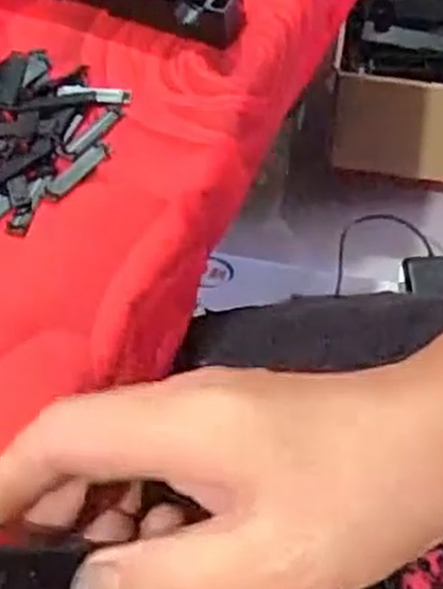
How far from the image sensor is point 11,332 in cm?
39.0

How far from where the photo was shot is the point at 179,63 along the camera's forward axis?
482 millimetres

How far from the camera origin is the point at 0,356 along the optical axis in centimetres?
38.4

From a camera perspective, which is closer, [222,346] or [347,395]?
[347,395]

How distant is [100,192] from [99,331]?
80 mm

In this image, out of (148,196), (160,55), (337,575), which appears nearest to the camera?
(337,575)

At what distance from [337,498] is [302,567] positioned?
19 millimetres

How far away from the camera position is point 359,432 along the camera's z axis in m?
0.231

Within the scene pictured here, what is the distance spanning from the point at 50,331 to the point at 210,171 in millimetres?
122

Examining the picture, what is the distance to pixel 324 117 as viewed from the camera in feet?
3.159

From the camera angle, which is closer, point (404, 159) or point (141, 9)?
point (141, 9)

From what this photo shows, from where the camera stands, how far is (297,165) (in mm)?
985

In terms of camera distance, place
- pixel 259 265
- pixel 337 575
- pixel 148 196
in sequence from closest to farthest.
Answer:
pixel 337 575 < pixel 148 196 < pixel 259 265

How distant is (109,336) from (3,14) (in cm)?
23.5

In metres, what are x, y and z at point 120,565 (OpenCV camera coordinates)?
(-0.028, 0.073, 0.242)

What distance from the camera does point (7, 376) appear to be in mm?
379

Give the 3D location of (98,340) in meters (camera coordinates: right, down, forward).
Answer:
(-0.055, 0.020, 0.387)

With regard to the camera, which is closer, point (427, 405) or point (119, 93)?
point (427, 405)

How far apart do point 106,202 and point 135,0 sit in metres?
0.147

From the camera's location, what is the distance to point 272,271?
894 mm

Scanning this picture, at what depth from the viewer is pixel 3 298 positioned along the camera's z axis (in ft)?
1.305

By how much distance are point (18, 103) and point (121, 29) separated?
0.085m

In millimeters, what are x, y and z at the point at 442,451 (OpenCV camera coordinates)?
(58, 41, 231)
